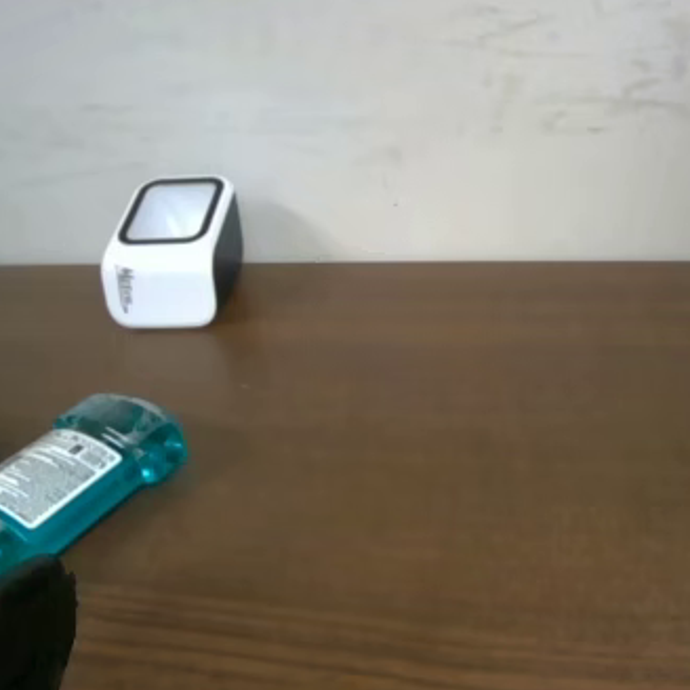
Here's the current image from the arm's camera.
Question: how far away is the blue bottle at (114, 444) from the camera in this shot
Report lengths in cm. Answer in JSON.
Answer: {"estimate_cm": 36}

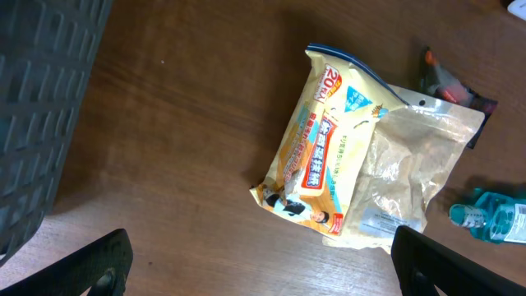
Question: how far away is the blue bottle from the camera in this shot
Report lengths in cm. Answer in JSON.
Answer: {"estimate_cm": 37}

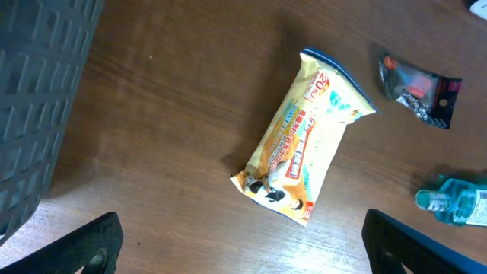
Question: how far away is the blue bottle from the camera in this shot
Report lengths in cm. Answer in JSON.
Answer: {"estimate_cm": 37}

